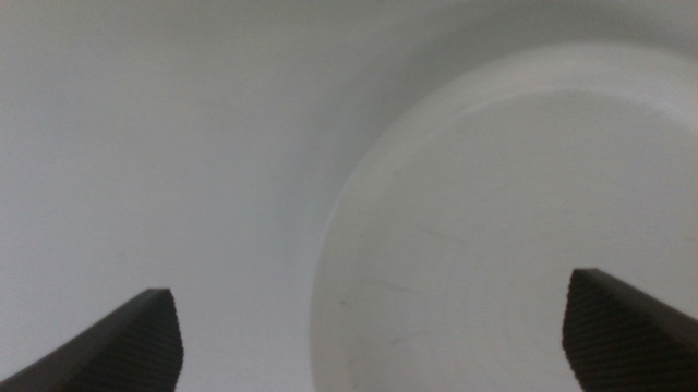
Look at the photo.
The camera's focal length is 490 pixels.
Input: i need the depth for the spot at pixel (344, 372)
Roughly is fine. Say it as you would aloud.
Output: one hundred seventy-nine millimetres
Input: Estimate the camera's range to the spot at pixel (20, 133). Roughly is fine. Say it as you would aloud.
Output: one hundred seventy-six millimetres
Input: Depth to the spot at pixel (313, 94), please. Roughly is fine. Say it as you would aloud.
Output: one hundred seventy-five millimetres
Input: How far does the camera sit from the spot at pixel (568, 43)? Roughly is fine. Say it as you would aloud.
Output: one hundred seventy-five millimetres
